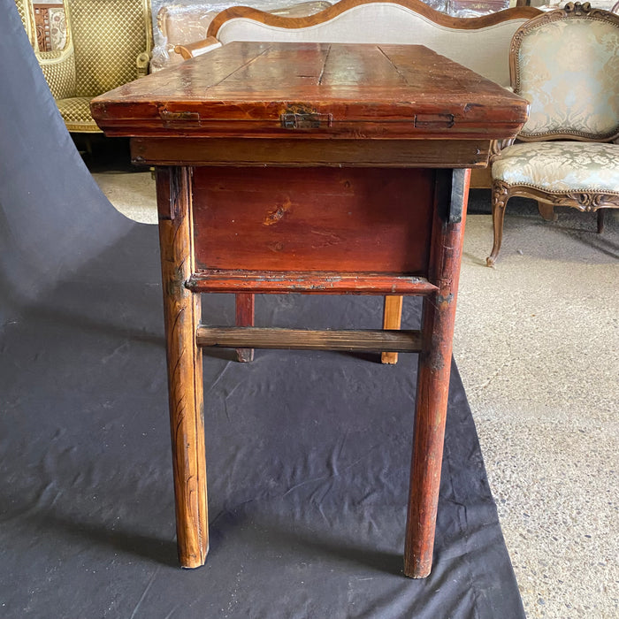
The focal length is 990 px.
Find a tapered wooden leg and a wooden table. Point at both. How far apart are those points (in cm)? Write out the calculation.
Tapered wooden leg: pixel (432, 390), depth ~ 168.2 cm
Wooden table: pixel (309, 215), depth ~ 159.5 cm
Difference in the image plane ~ 35.8 cm
Depth difference = 168.2 - 159.5 = 8.7 cm
Distance = sqrt(difference in the image plane**2 + depth difference**2) = sqrt(35.8**2 + 8.7**2) = 36.8 cm
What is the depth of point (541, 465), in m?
2.17
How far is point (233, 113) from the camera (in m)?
1.45
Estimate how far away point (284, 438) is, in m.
2.23
